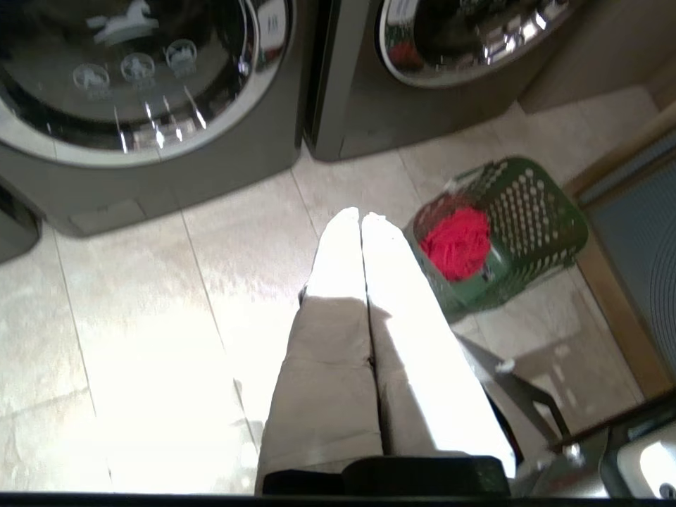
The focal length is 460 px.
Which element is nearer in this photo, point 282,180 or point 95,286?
point 95,286

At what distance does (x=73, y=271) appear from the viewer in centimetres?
118.1

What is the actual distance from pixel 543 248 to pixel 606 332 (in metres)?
0.382

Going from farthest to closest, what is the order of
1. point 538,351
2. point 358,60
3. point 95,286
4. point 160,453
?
point 538,351, point 95,286, point 160,453, point 358,60

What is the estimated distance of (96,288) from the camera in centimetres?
117.7

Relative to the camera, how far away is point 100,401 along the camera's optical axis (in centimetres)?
108.8

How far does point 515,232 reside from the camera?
4.068ft

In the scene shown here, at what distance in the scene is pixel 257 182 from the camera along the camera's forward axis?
1.329 m

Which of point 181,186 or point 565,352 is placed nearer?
point 181,186

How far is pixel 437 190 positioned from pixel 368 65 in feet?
1.698

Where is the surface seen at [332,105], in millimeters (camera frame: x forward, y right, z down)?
(1109, -15, -353)

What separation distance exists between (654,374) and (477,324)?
476 millimetres

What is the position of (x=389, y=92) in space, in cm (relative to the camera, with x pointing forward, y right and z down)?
(110.8, 12.0, -38.1)

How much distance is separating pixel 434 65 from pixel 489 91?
31.3 centimetres

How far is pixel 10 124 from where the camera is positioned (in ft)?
2.410

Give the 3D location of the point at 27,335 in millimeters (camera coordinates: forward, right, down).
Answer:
(1116, -774, 205)

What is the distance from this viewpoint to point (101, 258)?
1202 millimetres

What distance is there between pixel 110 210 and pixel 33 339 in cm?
37.7

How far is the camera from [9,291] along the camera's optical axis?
1142mm

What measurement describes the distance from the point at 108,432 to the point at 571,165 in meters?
1.535

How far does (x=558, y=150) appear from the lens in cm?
151.9

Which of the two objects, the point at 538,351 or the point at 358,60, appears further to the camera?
the point at 538,351

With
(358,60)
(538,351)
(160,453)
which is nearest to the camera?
(358,60)
